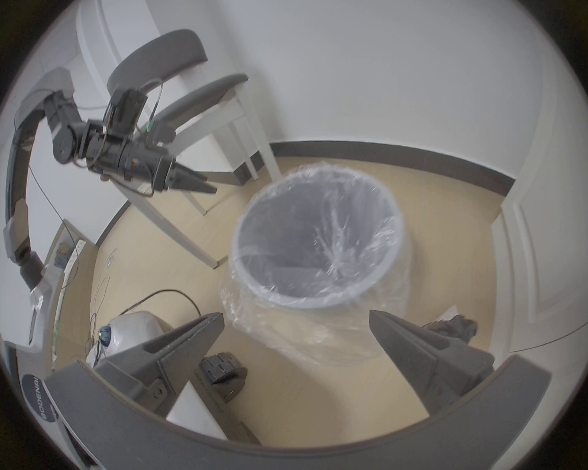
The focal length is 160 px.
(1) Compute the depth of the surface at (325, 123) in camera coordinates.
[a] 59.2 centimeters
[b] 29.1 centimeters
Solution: a
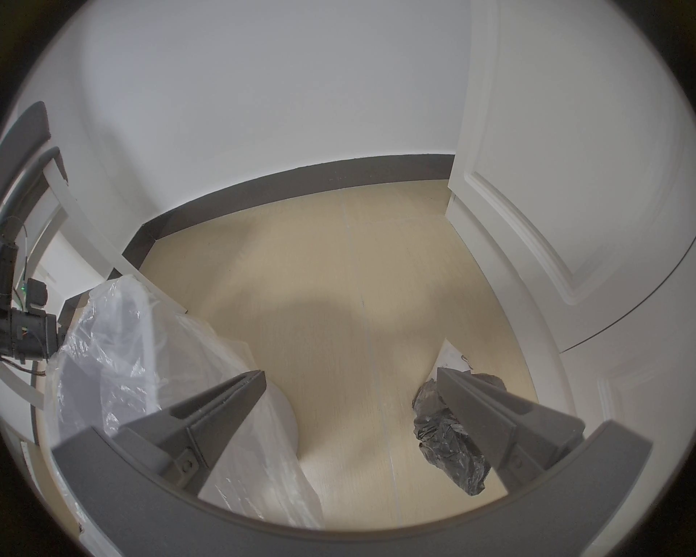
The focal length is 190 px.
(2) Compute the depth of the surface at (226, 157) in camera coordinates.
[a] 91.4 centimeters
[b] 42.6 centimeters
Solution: b
